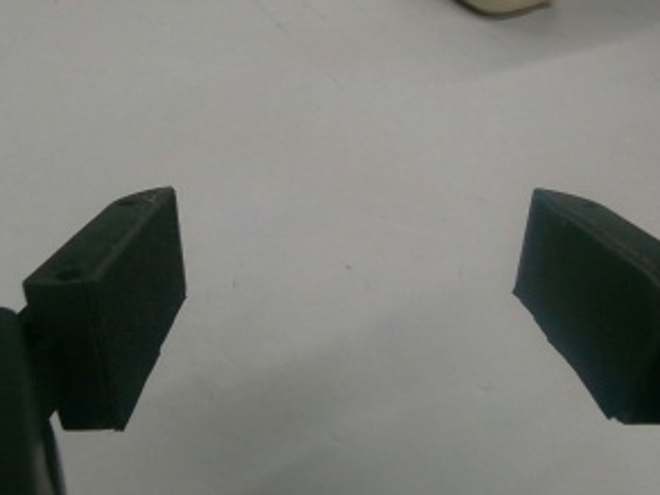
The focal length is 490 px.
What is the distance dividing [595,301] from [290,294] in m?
0.106

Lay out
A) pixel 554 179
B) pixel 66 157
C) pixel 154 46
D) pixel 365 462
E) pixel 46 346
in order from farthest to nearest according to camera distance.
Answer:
1. pixel 154 46
2. pixel 554 179
3. pixel 66 157
4. pixel 365 462
5. pixel 46 346

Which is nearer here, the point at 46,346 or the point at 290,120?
the point at 46,346

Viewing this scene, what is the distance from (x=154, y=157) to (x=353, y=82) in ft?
0.371

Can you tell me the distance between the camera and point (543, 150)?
243 millimetres

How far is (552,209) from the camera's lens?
3.97 inches

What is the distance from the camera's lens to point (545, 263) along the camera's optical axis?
0.339 ft

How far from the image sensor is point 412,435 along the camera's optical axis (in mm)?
148

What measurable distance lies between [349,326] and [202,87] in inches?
5.92

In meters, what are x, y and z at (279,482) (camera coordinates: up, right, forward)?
(-0.066, -0.014, 0.136)

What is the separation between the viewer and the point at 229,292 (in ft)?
0.567

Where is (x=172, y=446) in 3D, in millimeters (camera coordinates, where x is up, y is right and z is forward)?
(-57, -45, 139)

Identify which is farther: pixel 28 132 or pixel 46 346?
pixel 28 132

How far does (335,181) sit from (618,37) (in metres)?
0.251

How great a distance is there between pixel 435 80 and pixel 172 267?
0.215 m

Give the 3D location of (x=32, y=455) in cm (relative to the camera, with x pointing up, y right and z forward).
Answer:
(-2.2, -3.1, 5.1)

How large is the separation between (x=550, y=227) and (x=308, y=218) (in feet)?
0.366

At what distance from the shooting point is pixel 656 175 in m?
0.240

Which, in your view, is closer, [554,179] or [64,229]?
[64,229]

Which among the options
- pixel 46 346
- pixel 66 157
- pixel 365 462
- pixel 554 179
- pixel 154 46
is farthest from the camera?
pixel 154 46

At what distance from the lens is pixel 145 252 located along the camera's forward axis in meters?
0.088

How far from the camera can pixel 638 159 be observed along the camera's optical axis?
246mm

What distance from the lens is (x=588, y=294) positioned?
9.0cm
